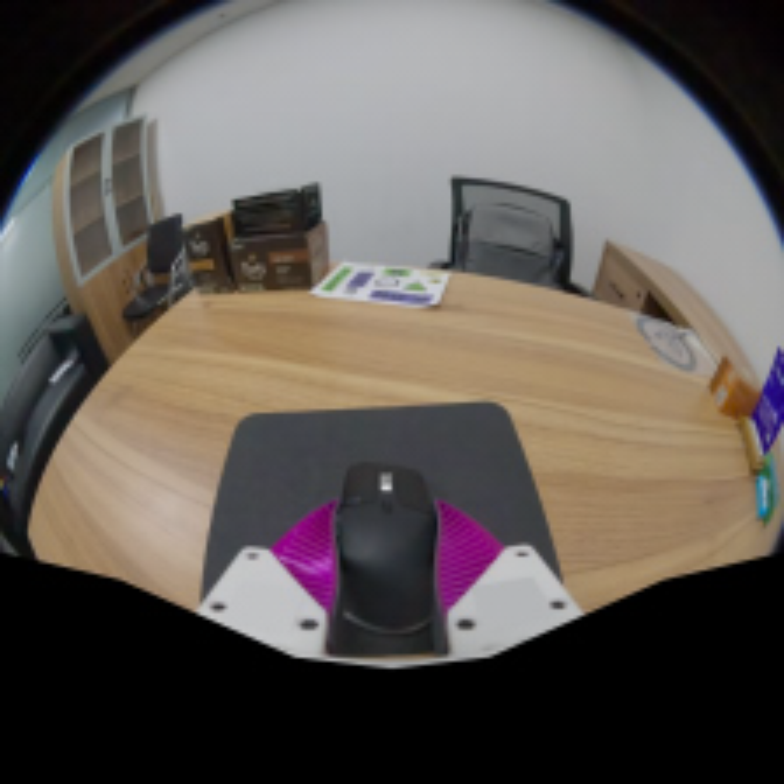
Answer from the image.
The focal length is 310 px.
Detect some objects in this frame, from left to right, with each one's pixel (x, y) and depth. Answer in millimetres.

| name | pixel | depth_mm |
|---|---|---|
| black mesh office chair | [166, 246] | 1475 |
| brown cardboard box | [208, 257] | 424 |
| black mouse pad | [278, 467] | 237 |
| brown cardboard box | [295, 260] | 429 |
| black box | [299, 208] | 368 |
| black mesh office chair | [502, 229] | 760 |

